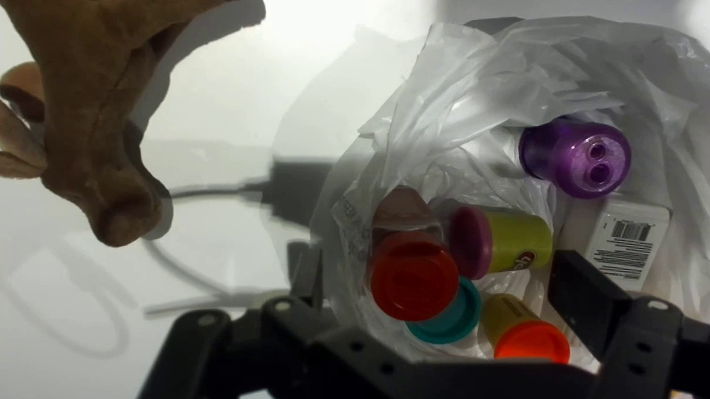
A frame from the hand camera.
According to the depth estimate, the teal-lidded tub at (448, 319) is 27.8 centimeters from the camera.
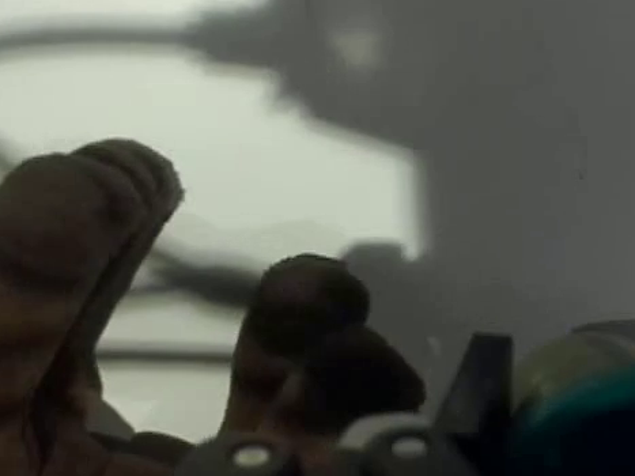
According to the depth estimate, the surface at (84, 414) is 28.4 centimeters from the camera.
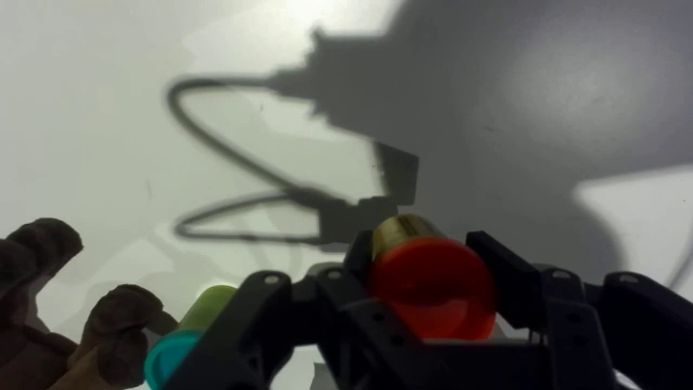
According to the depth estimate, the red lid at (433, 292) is 13.9 centimeters from the camera.
